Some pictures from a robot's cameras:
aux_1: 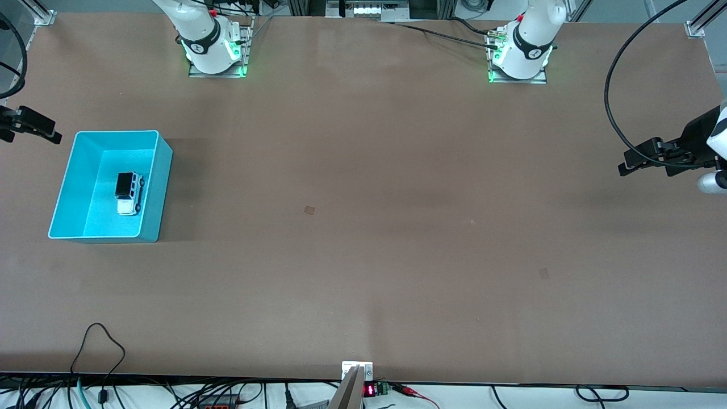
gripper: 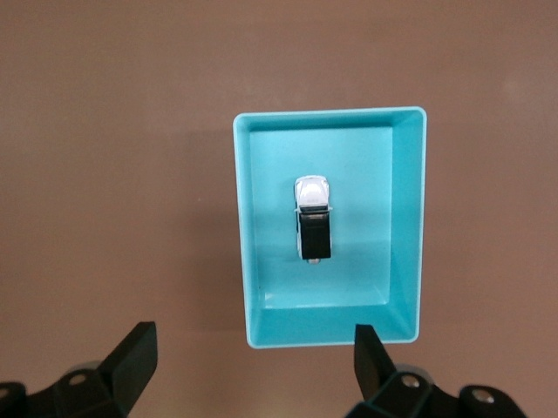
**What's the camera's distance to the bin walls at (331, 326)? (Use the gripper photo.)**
50.5 centimeters

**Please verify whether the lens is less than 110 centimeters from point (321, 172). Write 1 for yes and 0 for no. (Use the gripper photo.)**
1

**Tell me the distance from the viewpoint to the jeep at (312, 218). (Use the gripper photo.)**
48.1 centimeters

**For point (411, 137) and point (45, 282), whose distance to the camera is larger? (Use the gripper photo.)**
Point (45, 282)

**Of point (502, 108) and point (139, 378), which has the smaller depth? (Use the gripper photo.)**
Point (139, 378)

